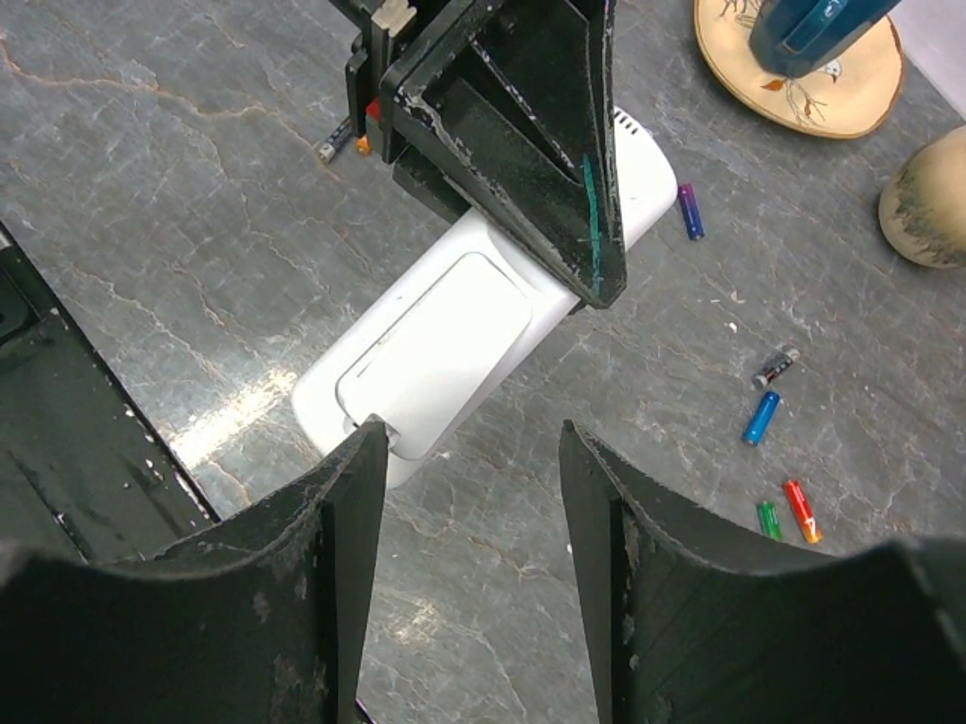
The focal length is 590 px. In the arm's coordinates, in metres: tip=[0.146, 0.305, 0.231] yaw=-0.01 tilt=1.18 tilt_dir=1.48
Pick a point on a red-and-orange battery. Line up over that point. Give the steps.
Red-and-orange battery: pixel (793, 489)
Spot straight below the gripper: (403, 495)
Gap right in the image ≈ 0.264 m
Gap up in the image ≈ 0.005 m
Image right, in the arm's axes = (cos(yaw), sin(yaw)) = (cos(-0.01), sin(-0.01)) = (1.000, -0.010)
Image up, in the arm's axes = (-sin(yaw), cos(yaw)) = (0.010, 1.000)
Move = gap right * image right + gap up * image up = 0.264 * (1.000, -0.010) + 0.005 * (0.010, 1.000) = (0.264, 0.002) m
Target = tip + move = (0.146, 0.305) + (0.264, 0.002) = (0.410, 0.307) m
Length of the move = sqrt(0.264^2 + 0.002^2) = 0.264 m
Lined up before the move (within 0.02 m)? 0.264 >= 0.02, so no
